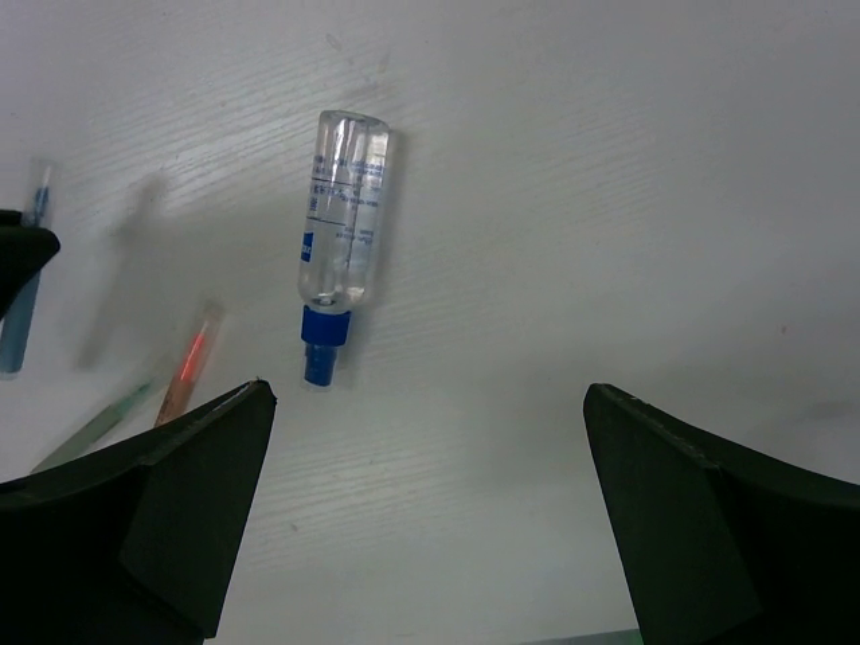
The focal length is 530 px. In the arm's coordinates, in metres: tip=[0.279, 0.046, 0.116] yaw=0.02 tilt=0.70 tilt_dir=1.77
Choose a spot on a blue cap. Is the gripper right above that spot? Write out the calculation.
Blue cap: at (324, 329)
Going straight down, the gripper lands at: (464, 323)
Offset right in the picture: about -0.064 m
Offset up in the picture: about -0.001 m
Picture right, in the arm's axes = (cos(yaw), sin(yaw)) = (cos(0.02), sin(0.02)) = (1.000, 0.020)
Picture up, in the arm's axes = (-sin(yaw), cos(yaw)) = (-0.020, 1.000)
Move = offset right * picture right + offset up * picture up = -0.064 * (1.000, 0.020) + (-0.001) * (-0.020, 1.000) = (-0.064, -0.002) m
Goal = tip + move = (0.279, 0.046) + (-0.064, -0.002) = (0.215, 0.044) m
Length of the move = sqrt((-0.064)^2 + (-0.002)^2) = 0.064 m
Lined up (within 0.02 m)? 0.064 >= 0.02, so no
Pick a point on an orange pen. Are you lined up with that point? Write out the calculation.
Orange pen: at (190, 370)
Going straight down, the gripper lands at: (464, 323)
Offset right in the picture: about -0.150 m
Offset up in the picture: about -0.028 m
Picture right, in the arm's axes = (cos(yaw), sin(yaw)) = (cos(0.02), sin(0.02)) = (1.000, 0.020)
Picture up, in the arm's axes = (-sin(yaw), cos(yaw)) = (-0.020, 1.000)
Move = offset right * picture right + offset up * picture up = -0.150 * (1.000, 0.020) + (-0.028) * (-0.020, 1.000) = (-0.149, -0.031) m
Goal = tip + move = (0.279, 0.046) + (-0.149, -0.031) = (0.130, 0.015) m
Length of the move = sqrt((-0.149)^2 + (-0.031)^2) = 0.152 m
Lined up (within 0.02 m)? 0.152 >= 0.02, so no
